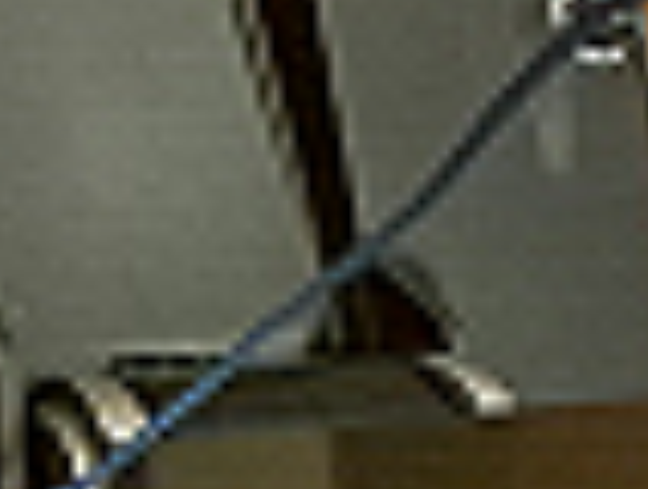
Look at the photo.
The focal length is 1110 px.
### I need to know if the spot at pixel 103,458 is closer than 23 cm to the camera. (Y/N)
N

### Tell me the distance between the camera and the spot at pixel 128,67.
~52.7 cm

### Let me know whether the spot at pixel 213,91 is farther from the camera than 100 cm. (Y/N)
N

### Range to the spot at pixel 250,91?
~56.4 cm

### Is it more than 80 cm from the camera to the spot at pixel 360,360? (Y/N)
N

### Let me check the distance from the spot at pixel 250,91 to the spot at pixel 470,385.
~20.9 cm

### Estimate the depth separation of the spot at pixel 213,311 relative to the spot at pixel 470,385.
~8.3 cm

